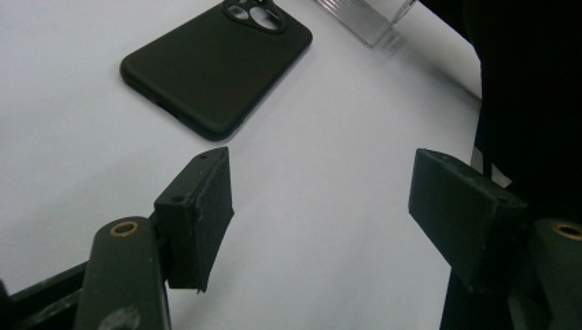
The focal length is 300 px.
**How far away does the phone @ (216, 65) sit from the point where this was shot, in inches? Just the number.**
8.1

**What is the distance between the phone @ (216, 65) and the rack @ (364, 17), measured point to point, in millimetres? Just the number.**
238

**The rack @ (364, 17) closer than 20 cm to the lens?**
No

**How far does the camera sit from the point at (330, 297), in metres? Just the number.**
0.167

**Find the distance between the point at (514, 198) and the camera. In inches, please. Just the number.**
2.8

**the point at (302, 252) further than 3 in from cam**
Yes

